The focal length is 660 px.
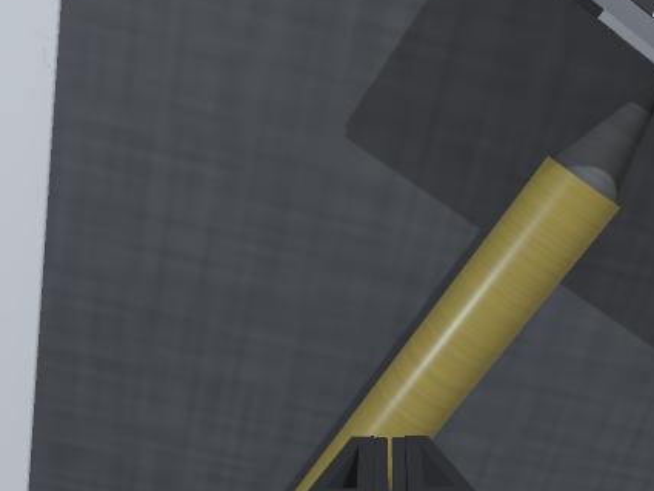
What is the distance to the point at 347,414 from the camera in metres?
0.168

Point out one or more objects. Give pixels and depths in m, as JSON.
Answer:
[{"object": "marker", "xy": [497, 288], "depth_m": 0.135}]

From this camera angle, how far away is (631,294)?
151 mm

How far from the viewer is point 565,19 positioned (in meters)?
0.135

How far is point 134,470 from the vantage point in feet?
0.584

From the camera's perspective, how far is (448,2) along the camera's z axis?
136 millimetres

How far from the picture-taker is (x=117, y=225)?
0.515 feet

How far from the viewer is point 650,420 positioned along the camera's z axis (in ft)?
0.528

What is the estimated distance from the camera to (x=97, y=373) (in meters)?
0.170
